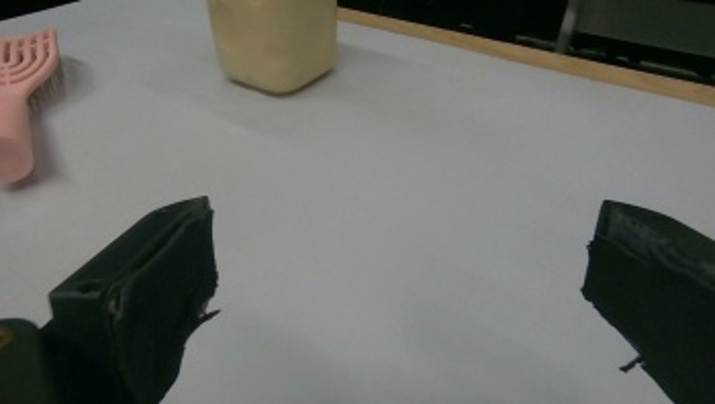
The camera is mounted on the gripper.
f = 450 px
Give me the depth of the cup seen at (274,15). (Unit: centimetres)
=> 31.3 centimetres.
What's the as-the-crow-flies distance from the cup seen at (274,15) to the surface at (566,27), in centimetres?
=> 150.8 centimetres.
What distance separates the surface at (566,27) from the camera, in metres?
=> 1.517 metres.
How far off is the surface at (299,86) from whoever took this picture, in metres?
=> 0.360 metres.
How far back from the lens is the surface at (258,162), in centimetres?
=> 29.1 centimetres.
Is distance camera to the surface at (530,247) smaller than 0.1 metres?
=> No.
